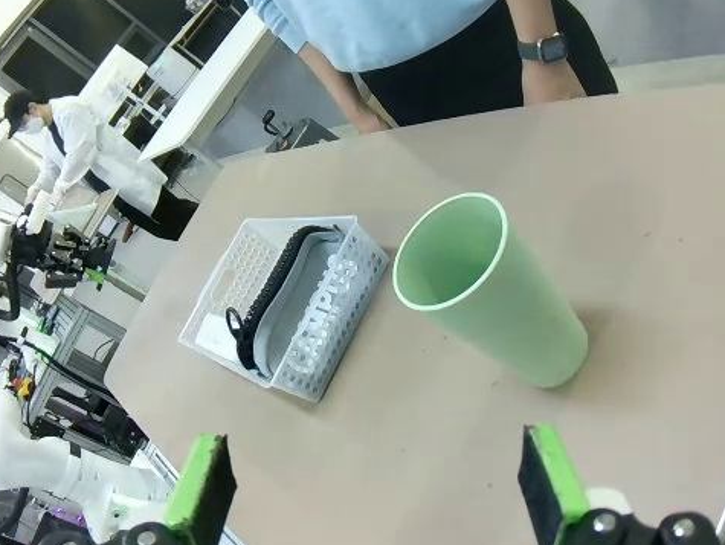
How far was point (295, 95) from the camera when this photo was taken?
11.843 ft

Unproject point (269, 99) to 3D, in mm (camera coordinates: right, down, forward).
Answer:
(-688, -1279, 3934)

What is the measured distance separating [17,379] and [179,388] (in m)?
1.952

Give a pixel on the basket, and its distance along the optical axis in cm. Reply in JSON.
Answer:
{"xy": [315, 338], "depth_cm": 57.7}

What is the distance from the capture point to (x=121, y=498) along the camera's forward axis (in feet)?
3.064

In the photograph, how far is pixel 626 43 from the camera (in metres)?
1.765

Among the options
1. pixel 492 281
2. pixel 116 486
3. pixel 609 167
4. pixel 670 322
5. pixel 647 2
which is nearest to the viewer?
pixel 492 281

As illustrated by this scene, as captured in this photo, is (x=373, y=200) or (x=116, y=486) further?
(x=116, y=486)

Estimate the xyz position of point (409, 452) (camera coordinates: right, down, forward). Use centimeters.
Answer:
(4.3, 16.1, 47.8)

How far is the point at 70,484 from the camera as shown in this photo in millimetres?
896

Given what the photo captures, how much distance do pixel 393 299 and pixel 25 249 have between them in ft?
2.075

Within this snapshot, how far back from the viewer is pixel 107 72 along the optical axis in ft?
13.886

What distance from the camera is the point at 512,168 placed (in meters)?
0.577

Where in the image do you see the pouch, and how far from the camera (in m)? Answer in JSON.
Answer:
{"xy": [272, 284], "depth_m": 0.590}

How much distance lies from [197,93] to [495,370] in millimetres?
1913

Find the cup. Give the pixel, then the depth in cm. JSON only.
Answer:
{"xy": [492, 287], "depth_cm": 31.1}

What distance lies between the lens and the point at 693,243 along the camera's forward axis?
0.385m

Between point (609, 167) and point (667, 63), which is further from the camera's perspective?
point (667, 63)

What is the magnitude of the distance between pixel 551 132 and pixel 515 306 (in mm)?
309

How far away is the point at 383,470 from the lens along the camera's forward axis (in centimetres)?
48.7
